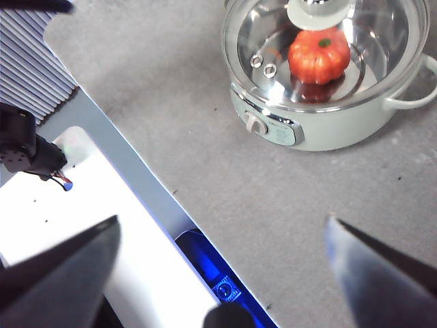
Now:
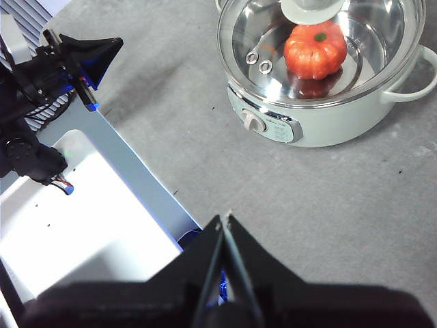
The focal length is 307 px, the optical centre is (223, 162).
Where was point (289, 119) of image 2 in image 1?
[291, 122]
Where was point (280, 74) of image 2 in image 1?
[284, 78]
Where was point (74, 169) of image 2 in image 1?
[73, 166]
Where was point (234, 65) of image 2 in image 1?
[238, 67]
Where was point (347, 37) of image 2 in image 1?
[351, 44]
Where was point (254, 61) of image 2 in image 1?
[258, 64]
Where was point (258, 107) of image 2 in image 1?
[260, 110]
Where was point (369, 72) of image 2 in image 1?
[371, 78]
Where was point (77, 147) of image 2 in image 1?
[78, 145]
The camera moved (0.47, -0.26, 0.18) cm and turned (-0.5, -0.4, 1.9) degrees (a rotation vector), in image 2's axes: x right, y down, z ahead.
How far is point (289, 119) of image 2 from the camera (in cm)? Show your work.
Same point in image 1: (291, 122)
Lens distortion: small
Without the rotation = (291, 122) rotated by (0.5, 0.4, -1.9) degrees = (292, 117)
Parallax in x = 292 - 289 = 3 px, too small to triangulate
Depth ~ 36.7 cm
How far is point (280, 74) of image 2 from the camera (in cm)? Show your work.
Same point in image 1: (284, 78)
Lens distortion: small
Without the rotation = (284, 78) rotated by (0.5, 0.4, -1.9) degrees = (284, 73)
Parallax in x = 284 - 280 = 4 px, too small to triangulate
Depth ~ 48.0 cm
